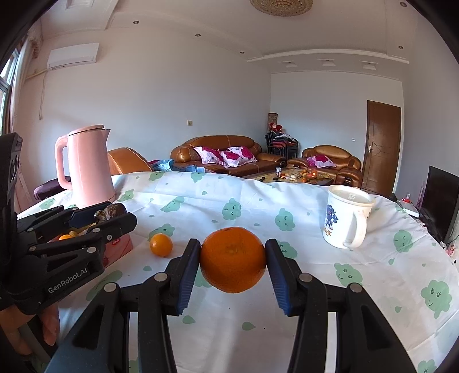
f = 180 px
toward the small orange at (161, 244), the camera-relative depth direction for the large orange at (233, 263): farther
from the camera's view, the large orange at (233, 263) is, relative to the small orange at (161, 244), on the right.
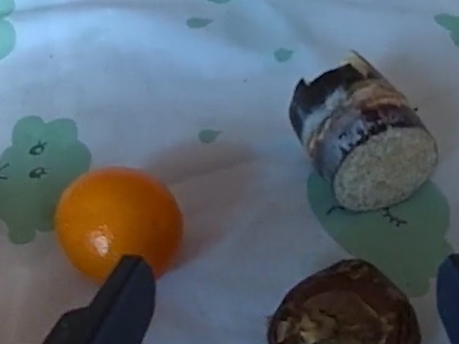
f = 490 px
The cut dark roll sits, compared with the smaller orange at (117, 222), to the right in the photo.
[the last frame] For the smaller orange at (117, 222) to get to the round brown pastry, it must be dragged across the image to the right.
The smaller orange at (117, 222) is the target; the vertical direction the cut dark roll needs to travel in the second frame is down.
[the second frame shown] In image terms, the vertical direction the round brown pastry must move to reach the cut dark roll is up.
